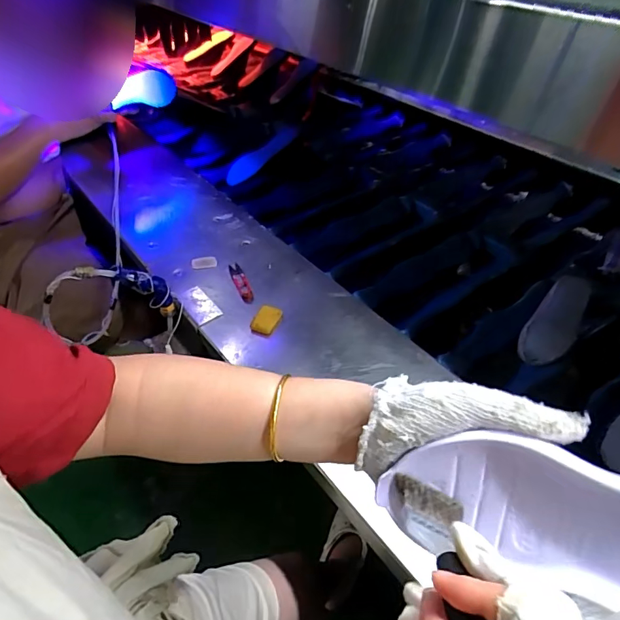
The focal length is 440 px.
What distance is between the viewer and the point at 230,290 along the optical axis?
0.740 metres

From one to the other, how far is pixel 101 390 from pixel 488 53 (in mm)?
2295

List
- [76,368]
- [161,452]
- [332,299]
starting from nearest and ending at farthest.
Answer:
[76,368]
[161,452]
[332,299]

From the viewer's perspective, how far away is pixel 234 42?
6.316 feet

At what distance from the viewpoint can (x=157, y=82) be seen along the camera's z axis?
1028 millimetres

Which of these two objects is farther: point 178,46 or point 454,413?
point 178,46

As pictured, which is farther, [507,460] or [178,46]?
[178,46]

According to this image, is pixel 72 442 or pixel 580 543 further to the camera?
pixel 72 442

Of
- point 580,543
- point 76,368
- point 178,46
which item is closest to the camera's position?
point 580,543

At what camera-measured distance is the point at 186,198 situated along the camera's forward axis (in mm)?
966

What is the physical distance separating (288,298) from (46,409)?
504mm

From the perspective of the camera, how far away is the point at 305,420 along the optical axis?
0.296 metres

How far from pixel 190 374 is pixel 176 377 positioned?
10 mm

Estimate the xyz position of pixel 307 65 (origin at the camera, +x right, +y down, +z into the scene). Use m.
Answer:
(-0.011, -0.932, 1.668)

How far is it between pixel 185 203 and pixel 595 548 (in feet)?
3.029

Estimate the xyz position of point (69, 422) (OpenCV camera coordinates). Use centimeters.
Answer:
(-15.0, 7.0, 27.4)

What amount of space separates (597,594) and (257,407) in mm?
214

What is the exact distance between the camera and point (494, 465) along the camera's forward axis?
0.857ft

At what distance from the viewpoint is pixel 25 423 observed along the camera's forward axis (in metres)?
0.246

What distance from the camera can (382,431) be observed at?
280mm

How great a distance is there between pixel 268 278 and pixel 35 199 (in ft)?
2.137

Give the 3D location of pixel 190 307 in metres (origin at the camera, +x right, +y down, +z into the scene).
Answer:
(-0.195, -0.004, 0.716)

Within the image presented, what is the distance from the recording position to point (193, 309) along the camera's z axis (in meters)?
0.714
